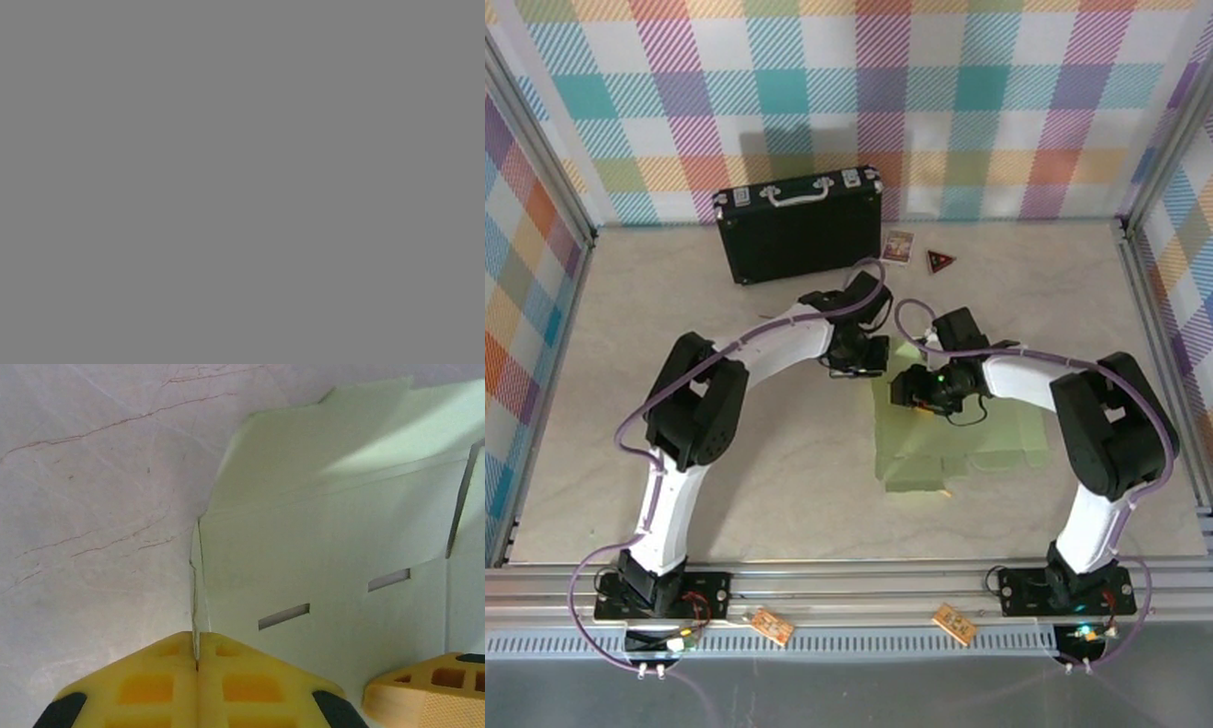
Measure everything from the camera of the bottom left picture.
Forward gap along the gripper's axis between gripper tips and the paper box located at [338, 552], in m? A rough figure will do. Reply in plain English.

For the fingertips to be even with the paper box located at [338, 552], the arm must advance 0.04 meters.

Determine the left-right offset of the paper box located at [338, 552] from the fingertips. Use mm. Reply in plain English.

Compared with the fingertips, the paper box located at [338, 552] sits off to the side by 49 millimeters right.

